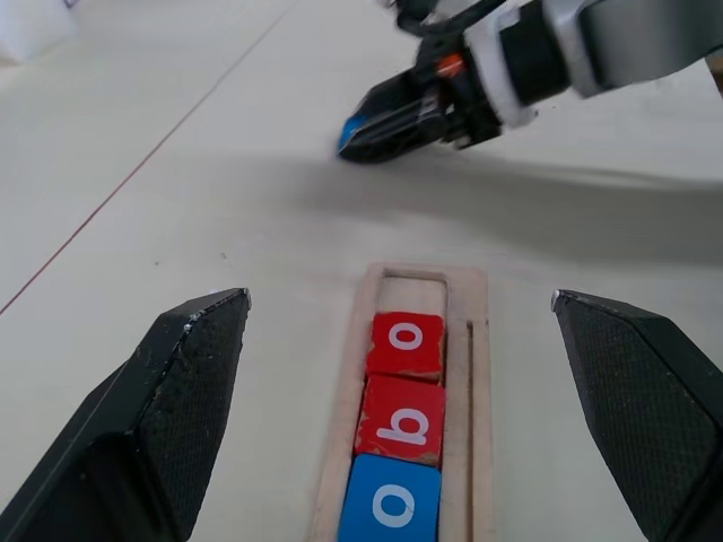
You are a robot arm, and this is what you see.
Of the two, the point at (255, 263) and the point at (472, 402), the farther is the point at (255, 263).
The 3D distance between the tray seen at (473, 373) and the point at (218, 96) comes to two hundred ninety-seven millimetres.
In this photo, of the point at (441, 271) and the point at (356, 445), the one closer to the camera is the point at (356, 445).
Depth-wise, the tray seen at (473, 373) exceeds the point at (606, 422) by one hundred four millimetres.
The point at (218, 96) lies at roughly three hundred fifty-four millimetres from the camera.
